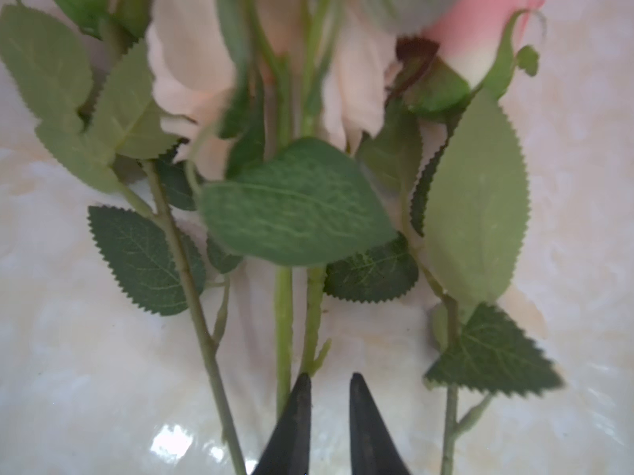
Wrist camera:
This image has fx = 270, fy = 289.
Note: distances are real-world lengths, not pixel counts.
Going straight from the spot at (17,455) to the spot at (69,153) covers 11.2 centimeters.
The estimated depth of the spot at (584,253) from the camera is 12.3 centimeters.
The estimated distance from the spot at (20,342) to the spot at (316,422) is 12.3 centimeters.
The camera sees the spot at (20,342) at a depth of 11.2 centimeters.
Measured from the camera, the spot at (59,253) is 11.4 centimeters away.
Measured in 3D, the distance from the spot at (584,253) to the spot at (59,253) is 23.6 centimeters.
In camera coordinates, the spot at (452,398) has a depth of 11.3 centimeters.
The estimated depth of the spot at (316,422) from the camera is 11.4 centimeters.
